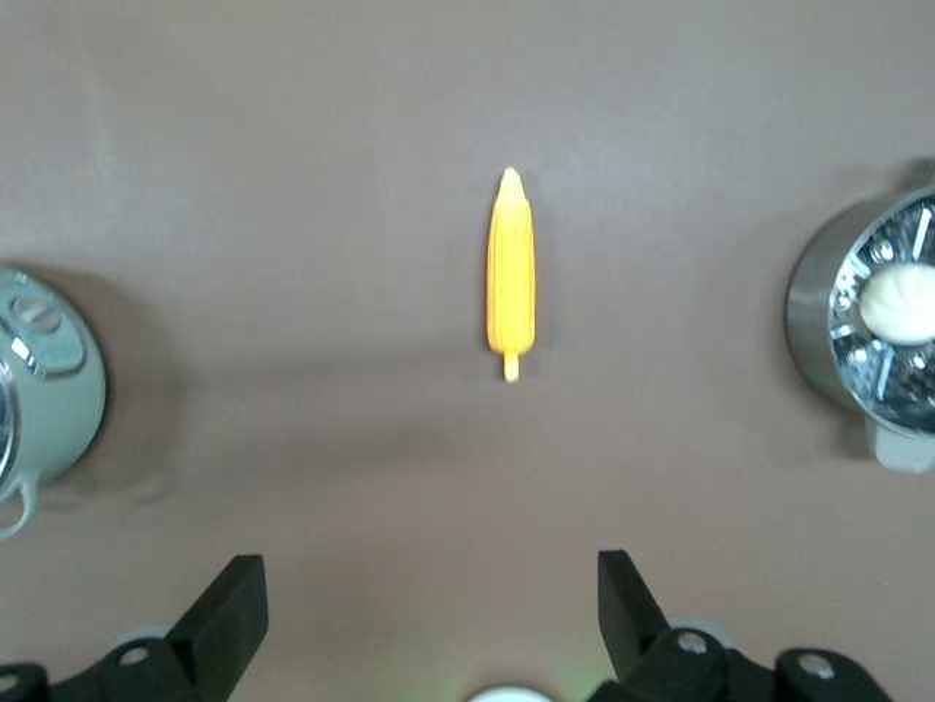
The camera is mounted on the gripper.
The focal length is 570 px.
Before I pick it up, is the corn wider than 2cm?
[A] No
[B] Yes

[B] Yes

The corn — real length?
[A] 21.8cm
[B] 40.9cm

[A] 21.8cm

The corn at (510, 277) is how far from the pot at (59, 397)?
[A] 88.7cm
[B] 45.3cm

[B] 45.3cm

